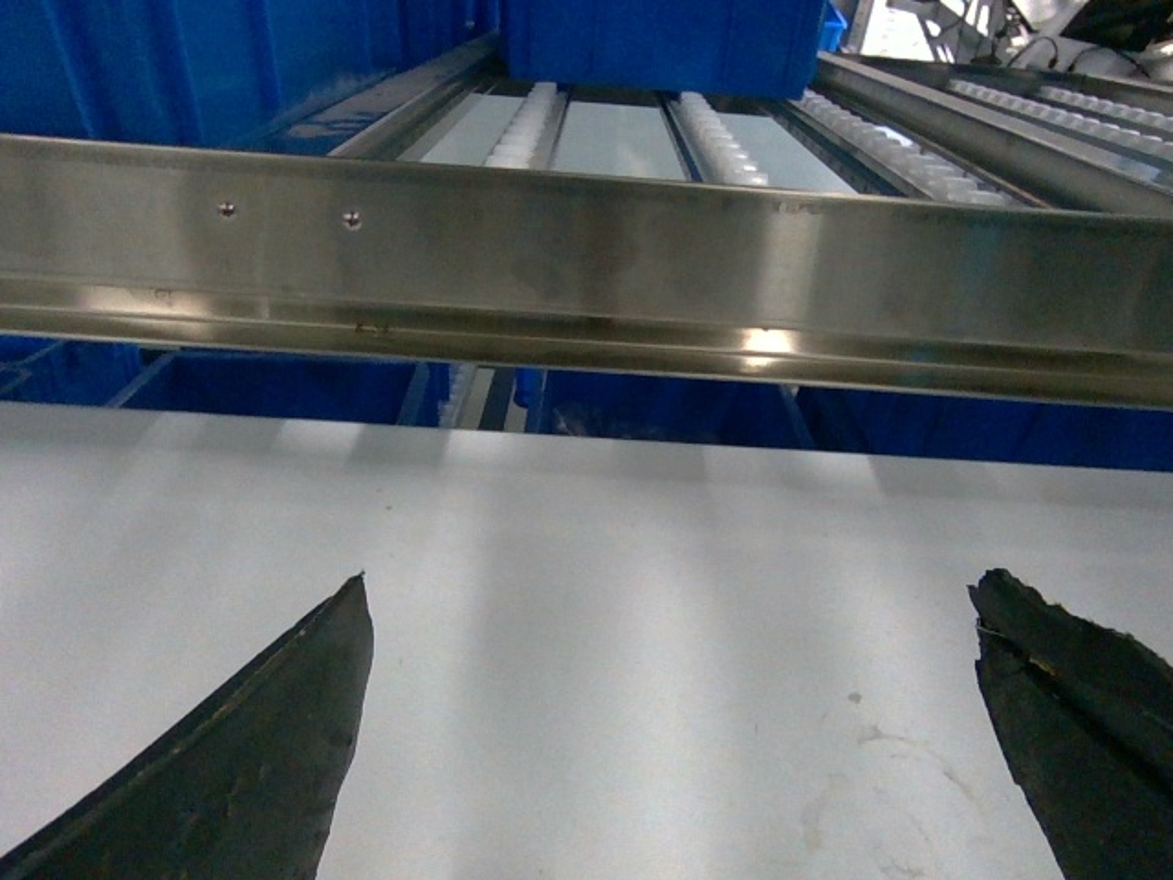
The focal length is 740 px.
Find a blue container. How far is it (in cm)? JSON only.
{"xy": [723, 46], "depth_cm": 77.5}
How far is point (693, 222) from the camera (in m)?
0.336
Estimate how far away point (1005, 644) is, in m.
0.094
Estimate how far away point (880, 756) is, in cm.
32.5
